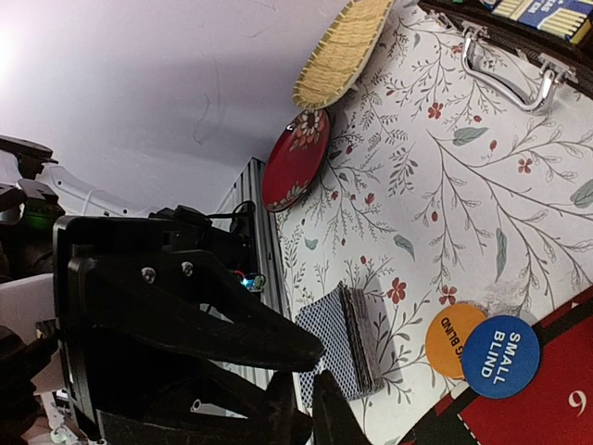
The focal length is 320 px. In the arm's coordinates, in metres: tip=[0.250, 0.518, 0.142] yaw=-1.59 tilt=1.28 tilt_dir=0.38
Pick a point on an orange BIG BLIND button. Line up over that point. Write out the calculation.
Orange BIG BLIND button: at (451, 326)
Spot straight below the gripper: (466, 380)
Offset right in the picture ≈ -0.006 m
Offset up in the picture ≈ 0.037 m
Picture right, in the arm's axes = (cos(yaw), sin(yaw)) = (cos(-1.59), sin(-1.59)) = (-0.019, -1.000)
Picture up, in the arm's axes = (-sin(yaw), cos(yaw)) = (1.000, -0.019)
Move = offset right × picture right + offset up × picture up = -0.006 × (-0.019, -1.000) + 0.037 × (1.000, -0.019) = (0.037, 0.005) m
Target = tip + move = (0.250, 0.518) + (0.037, 0.005) = (0.287, 0.523) m
Length of the move = √(0.037² + 0.005²) = 0.037 m
Lined up to begin with (within 0.02 m)? 0.037 ≥ 0.02, so no
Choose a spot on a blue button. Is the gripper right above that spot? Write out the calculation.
Blue button: at (501, 349)
Spot straight below the gripper: (466, 380)
Offset right in the picture ≈ 0.026 m
Offset up in the picture ≈ 0.011 m
Picture right, in the arm's axes = (cos(yaw), sin(yaw)) = (cos(-1.59), sin(-1.59)) = (-0.019, -1.000)
Picture up, in the arm's axes = (-sin(yaw), cos(yaw)) = (1.000, -0.019)
Move = offset right × picture right + offset up × picture up = 0.026 × (-0.019, -1.000) + 0.011 × (1.000, -0.019) = (0.011, -0.026) m
Target = tip + move = (0.250, 0.518) + (0.011, -0.026) = (0.261, 0.492) m
Length of the move = √(0.011² + (-0.026)²) = 0.028 m
Lined up (within 0.02 m)? 0.028 ≥ 0.02, so no
